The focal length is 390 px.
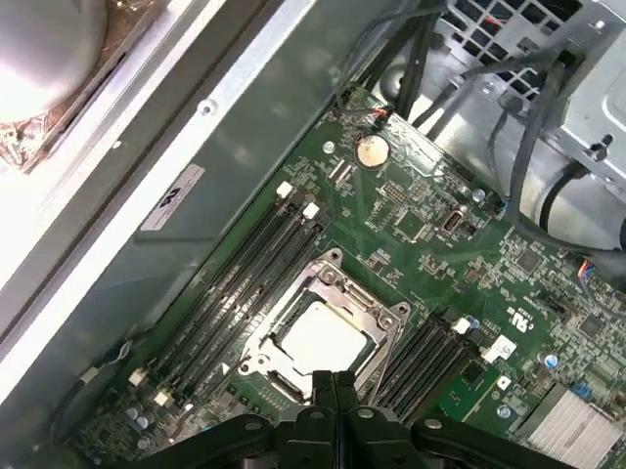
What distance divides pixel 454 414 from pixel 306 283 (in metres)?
0.12

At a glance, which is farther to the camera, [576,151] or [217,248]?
[217,248]

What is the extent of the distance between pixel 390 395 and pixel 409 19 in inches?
9.83

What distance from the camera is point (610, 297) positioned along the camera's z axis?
0.25m

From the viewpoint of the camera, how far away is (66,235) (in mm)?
102

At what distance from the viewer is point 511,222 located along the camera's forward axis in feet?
0.81

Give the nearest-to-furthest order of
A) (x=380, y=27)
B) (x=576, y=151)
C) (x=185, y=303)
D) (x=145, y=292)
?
(x=576, y=151), (x=145, y=292), (x=380, y=27), (x=185, y=303)

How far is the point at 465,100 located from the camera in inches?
10.34

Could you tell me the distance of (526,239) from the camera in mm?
248

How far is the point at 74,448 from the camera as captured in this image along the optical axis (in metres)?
0.25

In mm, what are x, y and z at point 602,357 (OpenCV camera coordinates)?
(188, 76, 248)

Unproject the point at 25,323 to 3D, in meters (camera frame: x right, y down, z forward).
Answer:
(-0.077, 0.023, 0.103)

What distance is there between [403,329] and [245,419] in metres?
0.16

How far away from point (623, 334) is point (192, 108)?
29.1 centimetres

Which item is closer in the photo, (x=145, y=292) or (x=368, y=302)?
(x=145, y=292)

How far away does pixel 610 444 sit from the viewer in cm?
23.9

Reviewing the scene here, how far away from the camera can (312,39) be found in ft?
0.50

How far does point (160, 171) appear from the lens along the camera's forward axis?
10.3 centimetres

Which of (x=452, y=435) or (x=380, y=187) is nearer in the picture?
(x=452, y=435)

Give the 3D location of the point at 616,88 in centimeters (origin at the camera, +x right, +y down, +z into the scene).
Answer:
(13.2, -6.5, 16.6)

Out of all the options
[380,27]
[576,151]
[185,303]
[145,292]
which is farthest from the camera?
[185,303]

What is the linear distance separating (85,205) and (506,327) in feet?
0.81

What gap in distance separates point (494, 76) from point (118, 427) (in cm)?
33.9
